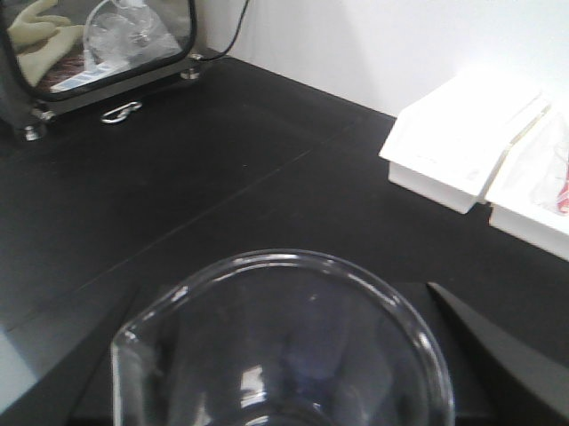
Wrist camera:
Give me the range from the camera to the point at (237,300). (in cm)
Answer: Around 10.7cm.
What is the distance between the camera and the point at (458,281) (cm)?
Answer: Around 56.3cm.
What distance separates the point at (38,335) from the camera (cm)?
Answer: Around 48.8cm.
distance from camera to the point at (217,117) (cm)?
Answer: Around 89.4cm.
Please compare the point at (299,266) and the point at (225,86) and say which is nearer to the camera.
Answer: The point at (299,266).
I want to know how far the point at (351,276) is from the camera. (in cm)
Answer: Around 10.5cm.
